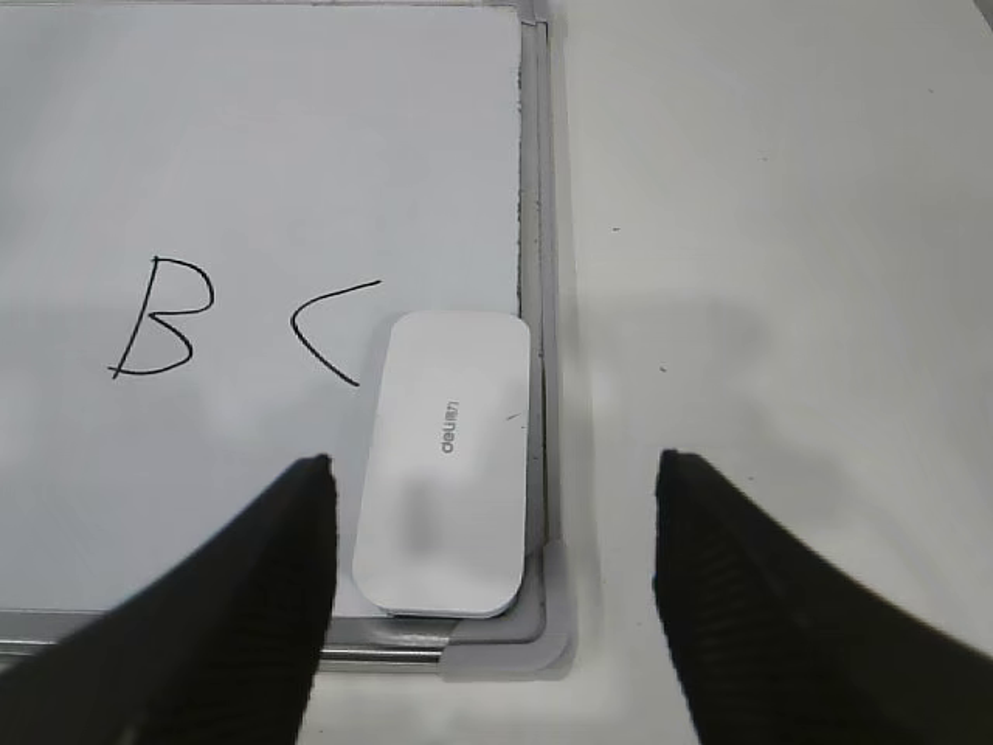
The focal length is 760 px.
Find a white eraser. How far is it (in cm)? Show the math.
Pixel: (446, 463)
Opposite edges: (368, 460), (526, 467)
Span in the image = √((526 − 368)² + (467 − 460)²) = 158 px
True span ≈ 6.1 cm
Distance = focal length × true span / span in the image = 760 × 6.1 / 158 = 29.3 cm
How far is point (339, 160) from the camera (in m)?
0.44
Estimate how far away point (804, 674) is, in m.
0.07
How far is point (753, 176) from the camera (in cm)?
44.2
